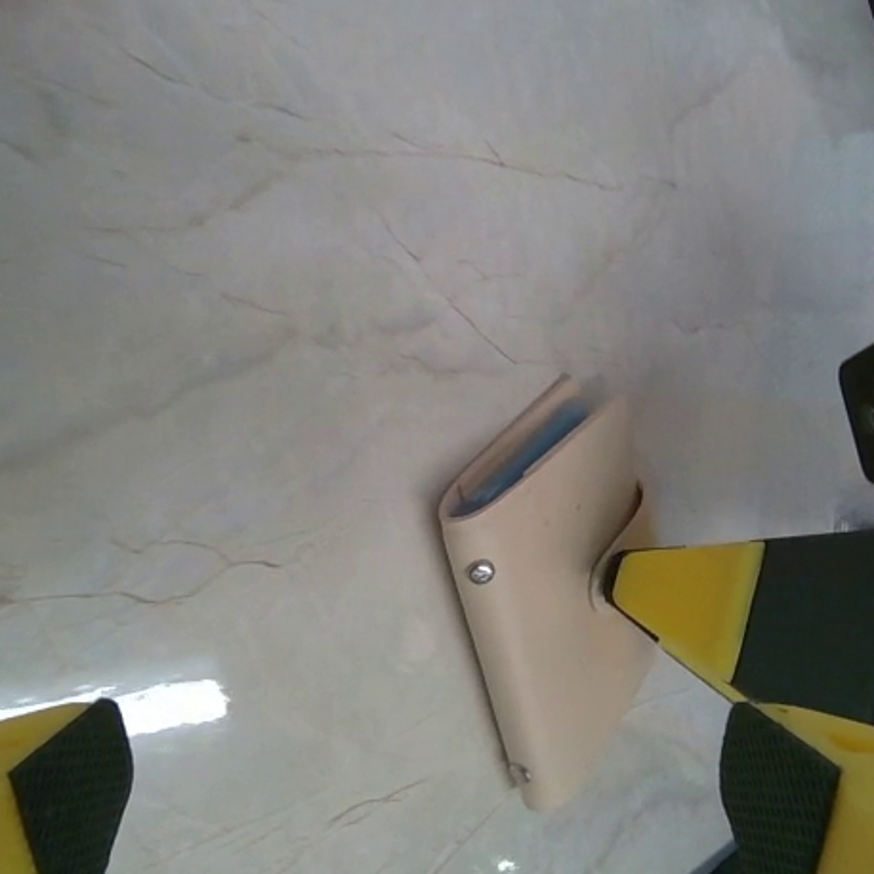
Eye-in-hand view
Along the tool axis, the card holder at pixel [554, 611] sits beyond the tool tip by 4 inches.
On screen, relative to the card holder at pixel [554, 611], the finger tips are lower.
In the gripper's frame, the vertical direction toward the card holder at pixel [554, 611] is down.
